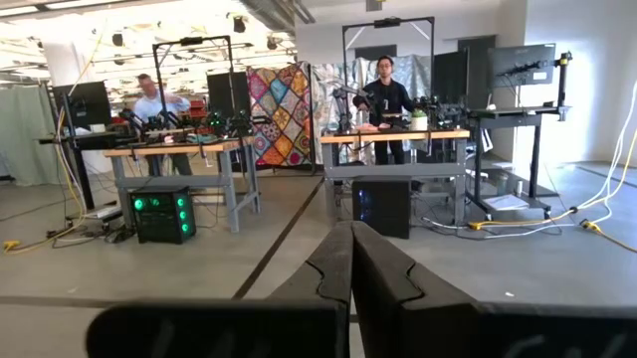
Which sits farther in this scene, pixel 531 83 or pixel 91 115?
pixel 91 115

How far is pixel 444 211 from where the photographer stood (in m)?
2.962

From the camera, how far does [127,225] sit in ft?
10.340

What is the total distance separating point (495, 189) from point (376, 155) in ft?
4.073

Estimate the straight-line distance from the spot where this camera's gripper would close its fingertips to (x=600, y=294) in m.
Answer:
2.345

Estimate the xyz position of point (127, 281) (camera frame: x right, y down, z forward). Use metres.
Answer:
(-1.405, 0.723, 2.316)

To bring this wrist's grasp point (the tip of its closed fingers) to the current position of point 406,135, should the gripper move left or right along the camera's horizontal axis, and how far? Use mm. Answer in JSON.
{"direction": "right", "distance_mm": 676}

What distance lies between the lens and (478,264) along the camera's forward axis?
2.195m

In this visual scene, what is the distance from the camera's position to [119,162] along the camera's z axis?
3.222 m

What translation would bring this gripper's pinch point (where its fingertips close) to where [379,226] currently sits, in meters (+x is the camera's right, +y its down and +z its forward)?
(0.489, 0.358, 2.658)

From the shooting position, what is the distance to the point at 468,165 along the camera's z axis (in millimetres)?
3171

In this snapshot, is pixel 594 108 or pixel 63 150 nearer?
pixel 63 150

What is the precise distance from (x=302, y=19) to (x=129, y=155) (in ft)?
12.154

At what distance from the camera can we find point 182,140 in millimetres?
3187

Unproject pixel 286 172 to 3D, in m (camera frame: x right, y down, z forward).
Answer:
(-0.606, -0.169, 5.533)

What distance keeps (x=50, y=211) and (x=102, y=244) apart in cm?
175.1

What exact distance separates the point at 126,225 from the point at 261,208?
53.69 inches

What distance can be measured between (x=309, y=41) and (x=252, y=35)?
3.176 feet

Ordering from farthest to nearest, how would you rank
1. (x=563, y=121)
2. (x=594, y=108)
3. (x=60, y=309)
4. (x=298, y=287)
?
(x=594, y=108) > (x=563, y=121) > (x=60, y=309) > (x=298, y=287)

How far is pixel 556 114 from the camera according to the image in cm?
250.7

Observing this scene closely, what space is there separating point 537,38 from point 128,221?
535.5 cm

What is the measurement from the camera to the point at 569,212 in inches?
112.54

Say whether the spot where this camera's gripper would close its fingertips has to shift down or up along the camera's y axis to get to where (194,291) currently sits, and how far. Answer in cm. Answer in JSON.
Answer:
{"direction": "down", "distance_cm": 70.7}

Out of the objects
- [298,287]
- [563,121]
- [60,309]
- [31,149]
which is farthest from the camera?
[31,149]

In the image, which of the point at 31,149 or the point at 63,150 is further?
the point at 31,149

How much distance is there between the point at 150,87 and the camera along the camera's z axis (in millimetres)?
3680

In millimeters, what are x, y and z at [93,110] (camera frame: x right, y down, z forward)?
(-2448, -767, 3416)
